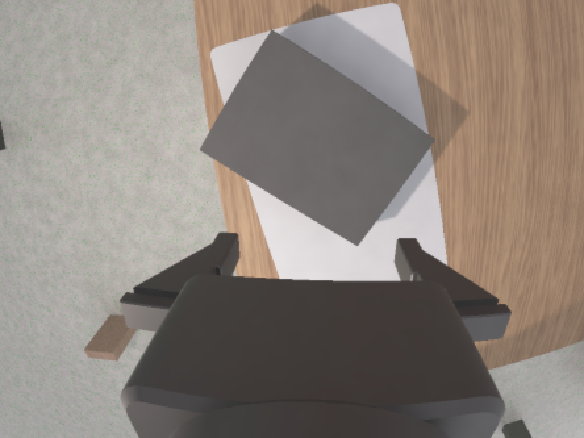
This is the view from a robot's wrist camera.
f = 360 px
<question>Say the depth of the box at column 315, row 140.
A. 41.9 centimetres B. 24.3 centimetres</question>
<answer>A</answer>
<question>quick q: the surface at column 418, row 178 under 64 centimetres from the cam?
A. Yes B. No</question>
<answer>A</answer>
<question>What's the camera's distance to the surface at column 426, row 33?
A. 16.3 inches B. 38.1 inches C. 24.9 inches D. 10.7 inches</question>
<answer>A</answer>
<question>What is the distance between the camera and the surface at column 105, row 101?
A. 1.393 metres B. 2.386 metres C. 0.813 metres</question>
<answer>A</answer>
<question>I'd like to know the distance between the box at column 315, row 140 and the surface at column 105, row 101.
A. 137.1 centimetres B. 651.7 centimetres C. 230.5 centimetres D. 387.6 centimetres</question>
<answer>A</answer>
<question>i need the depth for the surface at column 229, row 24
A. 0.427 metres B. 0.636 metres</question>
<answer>A</answer>
